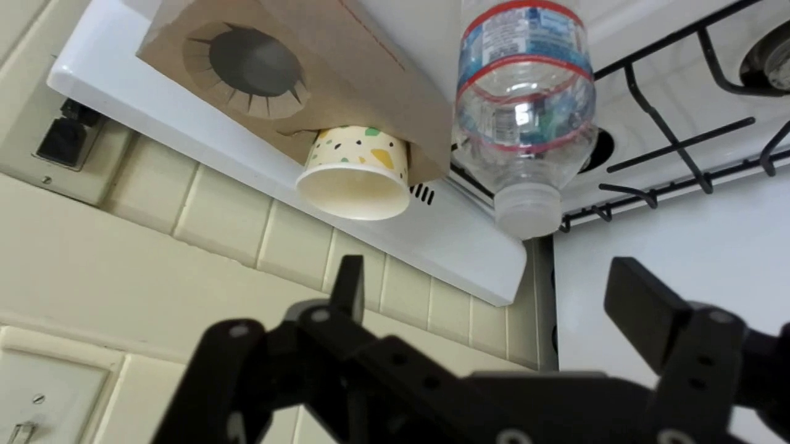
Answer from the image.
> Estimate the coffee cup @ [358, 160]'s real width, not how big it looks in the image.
About 0.078 m, judging by the image.
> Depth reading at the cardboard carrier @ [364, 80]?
Close to 0.314 m.
